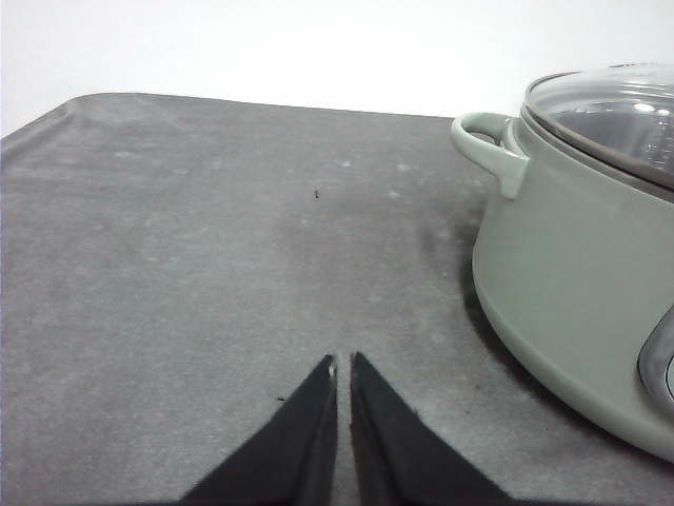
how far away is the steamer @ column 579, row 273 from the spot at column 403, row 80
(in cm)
55.3 centimetres.

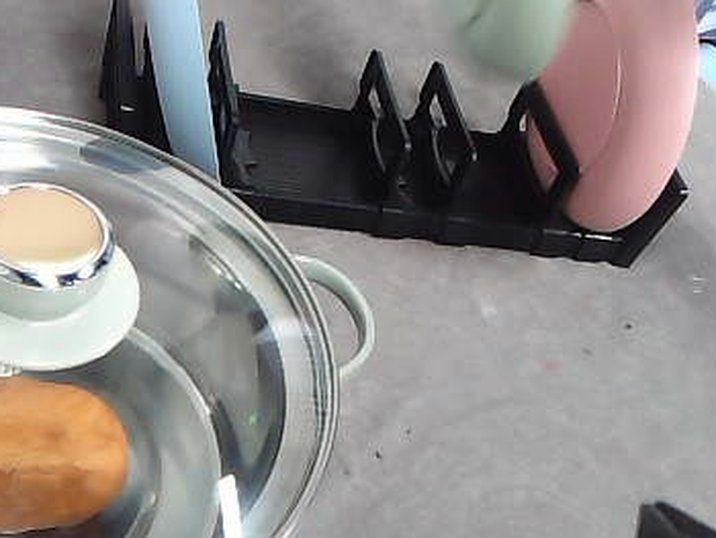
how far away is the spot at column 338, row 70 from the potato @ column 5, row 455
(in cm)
51.7 centimetres.

